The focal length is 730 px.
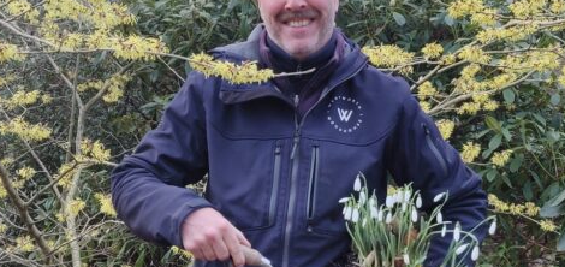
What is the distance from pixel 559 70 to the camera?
10.0 feet

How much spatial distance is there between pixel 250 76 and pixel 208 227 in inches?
14.6

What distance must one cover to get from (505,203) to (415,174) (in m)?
1.24

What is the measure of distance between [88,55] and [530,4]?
238 centimetres

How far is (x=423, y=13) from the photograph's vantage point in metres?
3.38

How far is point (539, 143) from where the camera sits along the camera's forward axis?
3036 millimetres

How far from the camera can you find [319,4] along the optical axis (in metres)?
1.61

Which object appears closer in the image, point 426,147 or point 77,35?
point 426,147

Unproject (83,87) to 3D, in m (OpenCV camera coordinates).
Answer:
(-0.97, -0.23, 3.68)

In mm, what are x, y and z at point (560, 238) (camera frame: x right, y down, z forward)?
(864, 327, 2190)

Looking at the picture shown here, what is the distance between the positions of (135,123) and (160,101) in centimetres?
42

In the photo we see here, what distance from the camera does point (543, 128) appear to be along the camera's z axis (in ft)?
10.1

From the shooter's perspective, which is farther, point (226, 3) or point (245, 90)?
point (226, 3)

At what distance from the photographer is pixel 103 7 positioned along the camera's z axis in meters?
2.52

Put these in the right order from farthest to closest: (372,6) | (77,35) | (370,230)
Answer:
1. (372,6)
2. (77,35)
3. (370,230)

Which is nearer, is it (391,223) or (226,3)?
(391,223)

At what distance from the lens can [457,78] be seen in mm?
2967

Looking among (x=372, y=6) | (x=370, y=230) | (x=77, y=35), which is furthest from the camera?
(x=372, y=6)

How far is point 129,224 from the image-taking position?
1.60m

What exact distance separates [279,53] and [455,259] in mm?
605

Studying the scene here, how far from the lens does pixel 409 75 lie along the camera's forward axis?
3.20 meters

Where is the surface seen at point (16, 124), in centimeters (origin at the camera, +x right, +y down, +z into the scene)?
(-106, -4, 303)

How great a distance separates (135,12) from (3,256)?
53.1 inches
